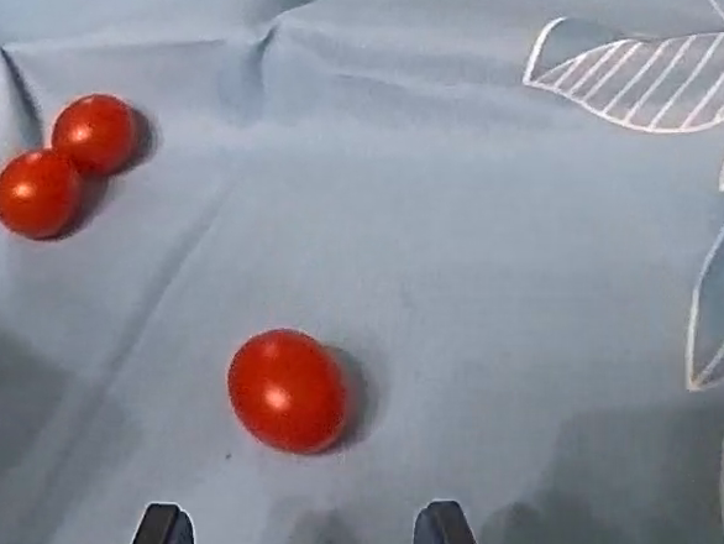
What gripper opening do I need for the lone tomato? Tell me briefly.
Answer: Close to 2.8 centimeters.
